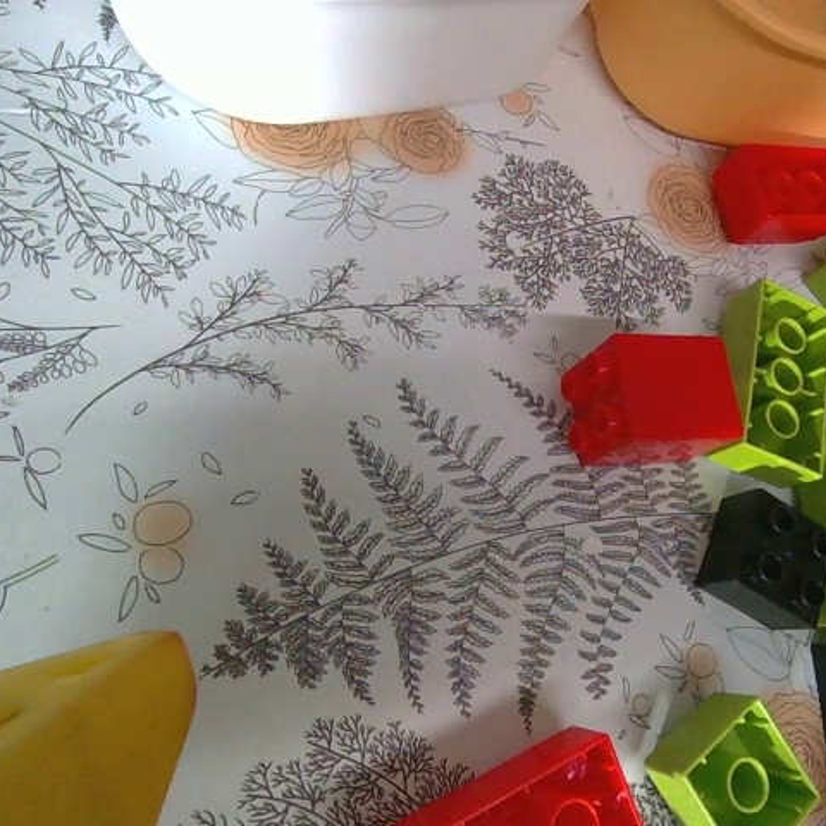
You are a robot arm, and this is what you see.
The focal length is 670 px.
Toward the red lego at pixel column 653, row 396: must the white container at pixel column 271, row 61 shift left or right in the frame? right
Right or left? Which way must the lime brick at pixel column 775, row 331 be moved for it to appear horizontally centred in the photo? left
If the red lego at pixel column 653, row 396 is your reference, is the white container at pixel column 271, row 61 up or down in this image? up
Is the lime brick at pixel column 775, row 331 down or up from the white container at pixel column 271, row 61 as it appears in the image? down
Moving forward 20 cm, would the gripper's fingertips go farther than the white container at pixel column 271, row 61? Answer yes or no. yes
